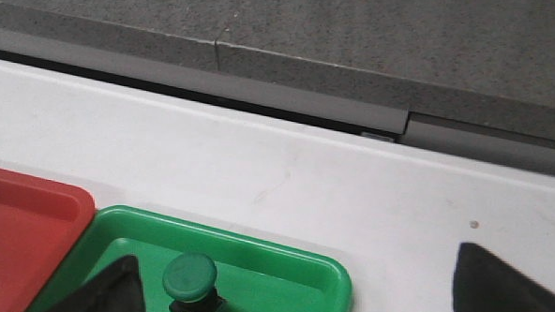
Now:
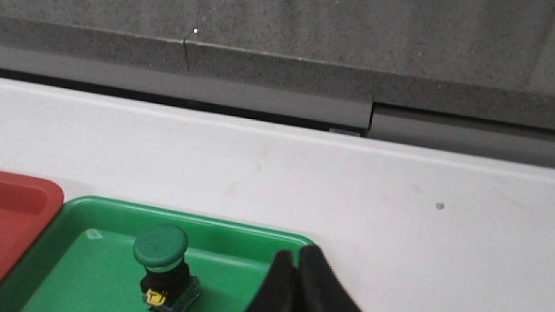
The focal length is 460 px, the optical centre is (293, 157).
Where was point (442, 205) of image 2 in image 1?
[476, 223]
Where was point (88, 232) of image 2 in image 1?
[119, 241]
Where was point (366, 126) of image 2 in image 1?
[400, 132]
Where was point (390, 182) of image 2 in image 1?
[423, 196]
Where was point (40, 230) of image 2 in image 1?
[73, 242]
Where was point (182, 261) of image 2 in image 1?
[210, 290]
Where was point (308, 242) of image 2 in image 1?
[339, 266]
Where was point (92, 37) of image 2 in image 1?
[123, 33]
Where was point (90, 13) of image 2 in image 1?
[121, 6]
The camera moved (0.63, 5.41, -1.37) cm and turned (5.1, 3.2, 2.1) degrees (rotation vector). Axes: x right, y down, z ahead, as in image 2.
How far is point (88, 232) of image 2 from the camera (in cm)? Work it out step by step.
Same point in image 1: (119, 241)
Lens distortion: small
Corrected for the turn = (119, 241) rotated by (-5.1, -3.2, -2.1) degrees = (89, 294)
Parallax in y = 294 − 232 = 62 px
Pixels from centre = 294 − 157 = 137 px
Depth = (focal length × move down − pixels from centre × move ahead) ÷ parallax = (460 × 5.41 − 137 × (-1.37)) ÷ 62 = (2488.6 − (-187.69)) ÷ 62 = 2676.29 ÷ 62 = 43.2 cm
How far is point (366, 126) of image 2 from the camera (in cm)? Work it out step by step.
Same point in image 1: (400, 132)
Lens distortion: small
Corrected for the turn = (400, 132) rotated by (-5.1, -3.2, -2.1) degrees = (373, 170)
Parallax in y = 170 − 126 = 44 px
Pixels from centre = 170 − 157 = 13 px
Depth = (focal length × move down − pixels from centre × move ahead) ÷ parallax = (460 × 5.41 − 13 × (-1.37)) ÷ 44 = (2488.6 − (-17.81)) ÷ 44 = 2506.41 ÷ 44 = 57.0 cm
